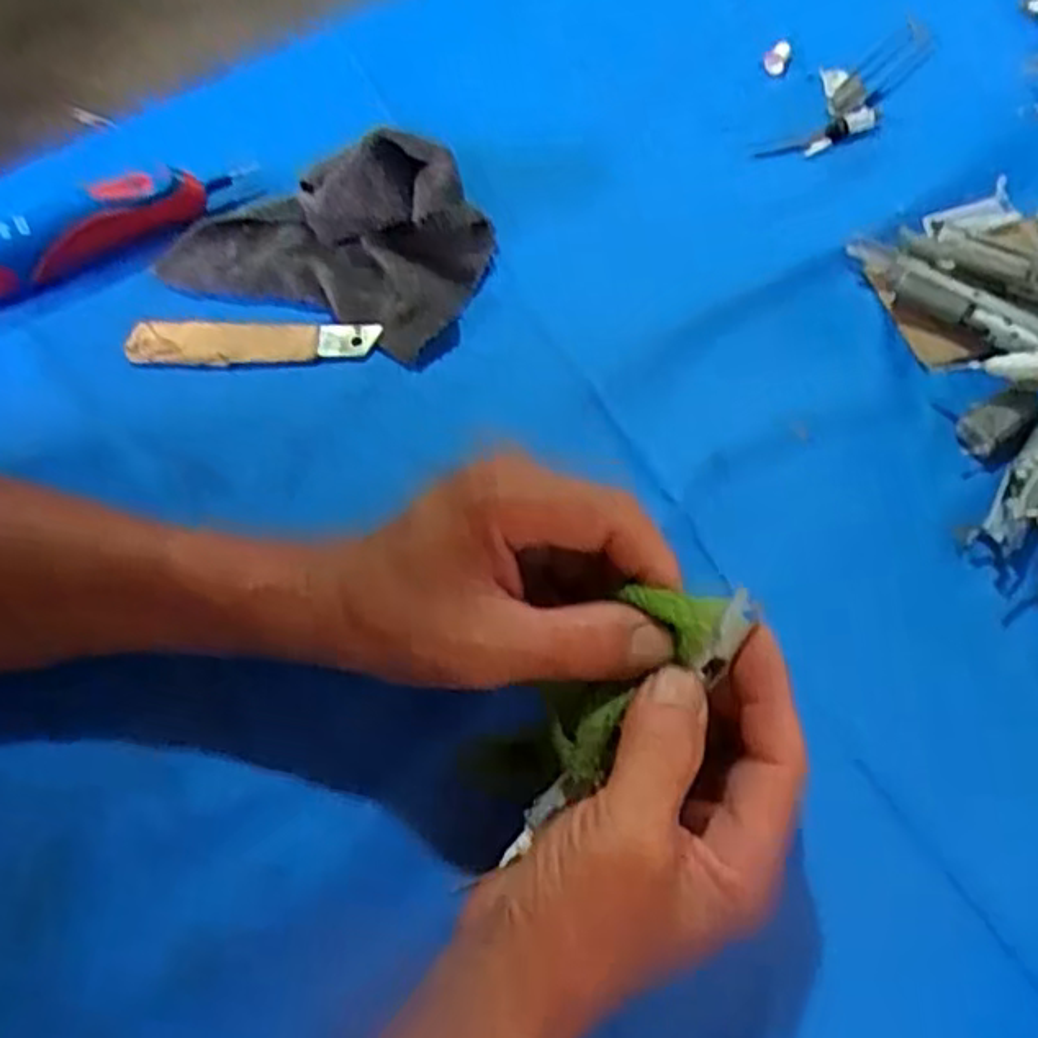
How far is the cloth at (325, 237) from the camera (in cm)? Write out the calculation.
Edge pixels: (180, 237), (455, 326)
Real size across the view ~ 14.6 cm
Size in the image = sqrt((455 - 180)**2 + (326 - 237)**2) = 289 px
Focal length ~ 950 px
Depth = focal length * real size / size in the image = 950 * 14.6 / 289 = 48.0 cm
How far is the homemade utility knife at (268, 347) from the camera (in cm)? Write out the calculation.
Edge pixels: (124, 342), (374, 347)
Real size across the view ~ 12.4 cm
Size in the image = sqrt((374 - 124)**2 + (347 - 342)**2) = 250 px
Depth = focal length * real size / size in the image = 950 * 12.4 / 250 = 47.1 cm
